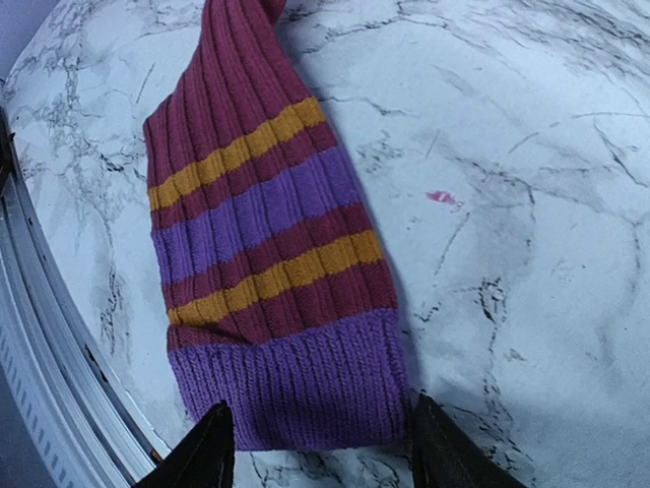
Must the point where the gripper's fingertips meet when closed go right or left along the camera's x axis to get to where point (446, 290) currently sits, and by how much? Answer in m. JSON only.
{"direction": "right", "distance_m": 0.039}

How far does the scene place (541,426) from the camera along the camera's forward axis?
3.23 inches

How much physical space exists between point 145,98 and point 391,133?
0.142 metres

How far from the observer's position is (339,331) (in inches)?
4.03

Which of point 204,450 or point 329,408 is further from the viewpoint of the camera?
point 329,408

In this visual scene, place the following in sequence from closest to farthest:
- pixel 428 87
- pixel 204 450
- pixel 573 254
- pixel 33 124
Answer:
pixel 204 450
pixel 573 254
pixel 428 87
pixel 33 124

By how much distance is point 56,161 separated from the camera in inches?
7.87

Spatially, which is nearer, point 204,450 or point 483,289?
point 204,450

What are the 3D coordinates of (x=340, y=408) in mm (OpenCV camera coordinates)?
(7, 50, 98)

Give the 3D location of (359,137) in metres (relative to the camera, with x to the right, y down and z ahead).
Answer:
(0.015, -0.037, 0.122)

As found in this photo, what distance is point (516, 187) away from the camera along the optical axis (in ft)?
0.327

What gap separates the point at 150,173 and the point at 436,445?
14.9 centimetres

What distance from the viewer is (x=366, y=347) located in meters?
0.099

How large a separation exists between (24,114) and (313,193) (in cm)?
35.1

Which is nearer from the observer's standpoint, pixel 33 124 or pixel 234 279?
pixel 234 279

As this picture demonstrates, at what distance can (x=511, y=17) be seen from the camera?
110 mm

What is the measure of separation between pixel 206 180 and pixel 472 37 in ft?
0.398

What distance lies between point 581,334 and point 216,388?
0.392 ft

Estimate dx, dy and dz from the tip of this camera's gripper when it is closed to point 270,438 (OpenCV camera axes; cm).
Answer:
(-1.6, 1.3, 0.9)

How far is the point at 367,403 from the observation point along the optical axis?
0.316ft

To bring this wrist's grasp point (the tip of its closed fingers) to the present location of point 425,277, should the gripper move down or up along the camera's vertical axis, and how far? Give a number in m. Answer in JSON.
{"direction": "up", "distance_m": 0.041}

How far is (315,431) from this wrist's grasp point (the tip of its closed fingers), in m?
0.010

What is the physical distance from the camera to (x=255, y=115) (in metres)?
0.129

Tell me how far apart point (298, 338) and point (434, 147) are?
77mm

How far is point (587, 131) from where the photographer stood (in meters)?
0.093

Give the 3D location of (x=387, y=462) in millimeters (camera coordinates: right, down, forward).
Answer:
(23, 71, 96)

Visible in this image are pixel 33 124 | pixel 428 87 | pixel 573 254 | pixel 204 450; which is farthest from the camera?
pixel 33 124
